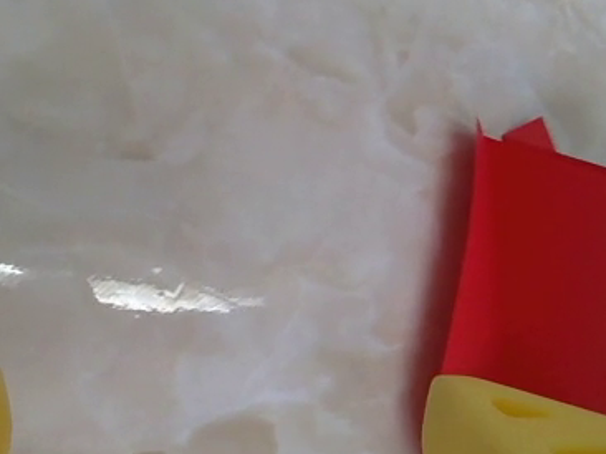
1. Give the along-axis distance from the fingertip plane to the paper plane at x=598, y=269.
9.9 centimeters
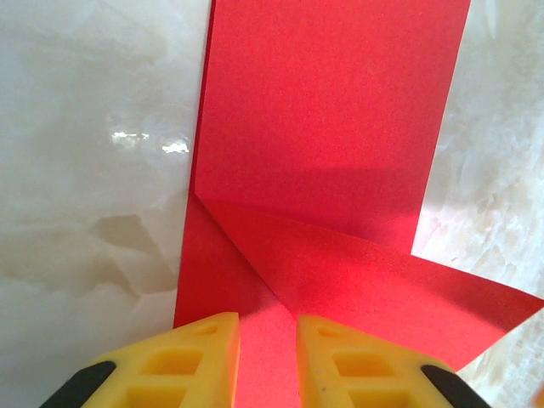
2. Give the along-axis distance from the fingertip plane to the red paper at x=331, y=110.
3.1 centimeters
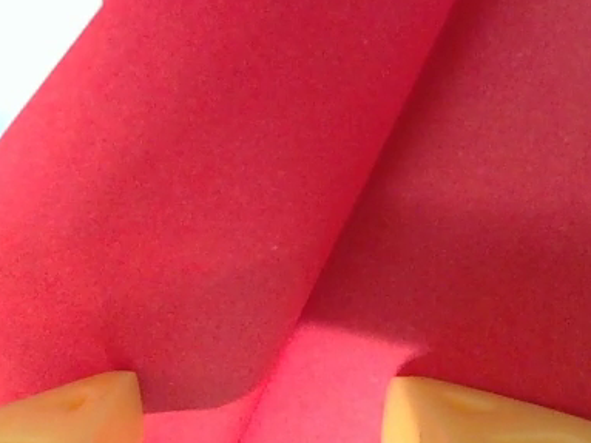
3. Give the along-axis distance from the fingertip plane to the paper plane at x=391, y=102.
0.6 centimeters
